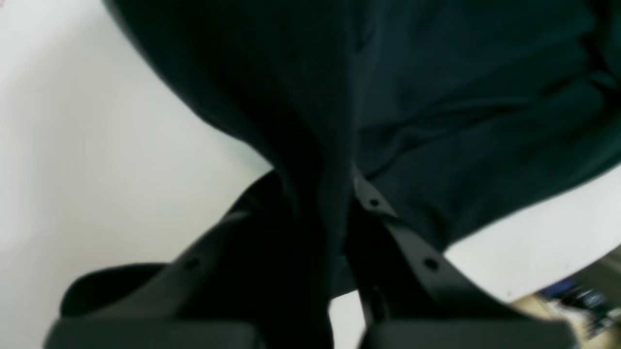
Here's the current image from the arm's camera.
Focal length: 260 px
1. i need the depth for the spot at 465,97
167 millimeters
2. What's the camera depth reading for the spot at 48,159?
185 millimeters
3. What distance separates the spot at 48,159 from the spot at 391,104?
240 millimeters
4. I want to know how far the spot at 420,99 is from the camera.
164 millimeters
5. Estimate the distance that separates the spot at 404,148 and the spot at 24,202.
277 millimeters
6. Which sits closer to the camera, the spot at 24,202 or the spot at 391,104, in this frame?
the spot at 391,104
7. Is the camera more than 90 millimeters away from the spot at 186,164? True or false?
true
